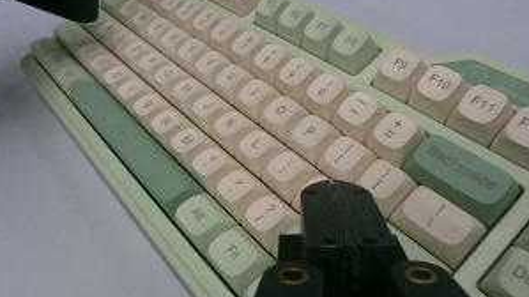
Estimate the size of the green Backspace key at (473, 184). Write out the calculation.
Actual size ~ 3.7 cm
Endpoints: (415, 147), (509, 208)
Apparent size = sqrt((509 - 415)**2 + (208 - 147)**2) = 112 px
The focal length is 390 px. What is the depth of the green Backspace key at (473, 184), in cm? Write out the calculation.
Distance = focal length * actual size / apparent size = 390 * 3.7 / 112 = 12.9 cm
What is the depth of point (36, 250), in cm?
19.4
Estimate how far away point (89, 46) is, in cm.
23.4
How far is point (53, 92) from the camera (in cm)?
22.5
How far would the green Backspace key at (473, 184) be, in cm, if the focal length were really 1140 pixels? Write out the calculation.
Distance = focal length * actual size / apparent size = 1140 * 3.7 / 112 = 37.7 cm
